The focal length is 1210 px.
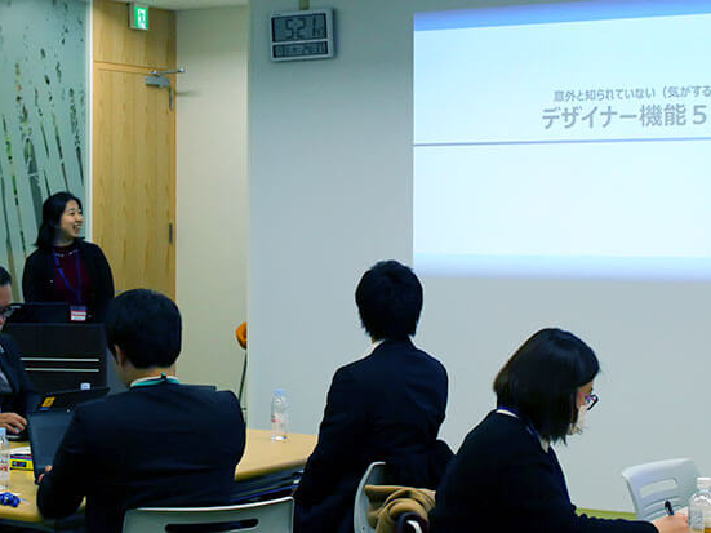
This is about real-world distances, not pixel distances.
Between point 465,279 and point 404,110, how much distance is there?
3.28ft

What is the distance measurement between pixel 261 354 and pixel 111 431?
158 inches

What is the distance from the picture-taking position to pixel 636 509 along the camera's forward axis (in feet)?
12.0

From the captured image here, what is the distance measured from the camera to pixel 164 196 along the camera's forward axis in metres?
9.57

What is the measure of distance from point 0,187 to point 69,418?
4.85 m

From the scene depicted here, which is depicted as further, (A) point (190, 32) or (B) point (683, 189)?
(A) point (190, 32)

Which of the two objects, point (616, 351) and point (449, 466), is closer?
point (449, 466)

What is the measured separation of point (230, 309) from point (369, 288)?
5700 mm

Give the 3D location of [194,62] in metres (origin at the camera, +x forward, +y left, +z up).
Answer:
(9.58, 1.28, 1.62)

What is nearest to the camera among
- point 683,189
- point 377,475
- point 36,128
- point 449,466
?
point 449,466

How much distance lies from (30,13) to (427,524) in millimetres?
6355

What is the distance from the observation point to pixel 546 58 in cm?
637

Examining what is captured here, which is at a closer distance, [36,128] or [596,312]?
[596,312]

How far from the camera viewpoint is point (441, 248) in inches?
261

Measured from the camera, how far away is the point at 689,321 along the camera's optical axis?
6.18 m

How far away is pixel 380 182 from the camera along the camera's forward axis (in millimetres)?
6763

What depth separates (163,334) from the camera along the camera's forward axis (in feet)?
10.6

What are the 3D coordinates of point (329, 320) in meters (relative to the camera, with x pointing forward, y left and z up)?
(6.94, 0.15, -0.31)

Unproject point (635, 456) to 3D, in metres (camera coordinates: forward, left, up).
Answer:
(6.29, -1.46, -0.99)

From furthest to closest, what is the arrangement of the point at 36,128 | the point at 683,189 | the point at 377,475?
the point at 36,128 > the point at 683,189 > the point at 377,475

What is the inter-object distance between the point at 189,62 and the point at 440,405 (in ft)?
20.7

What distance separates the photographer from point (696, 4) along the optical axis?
6071 millimetres

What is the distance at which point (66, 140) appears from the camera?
884 centimetres
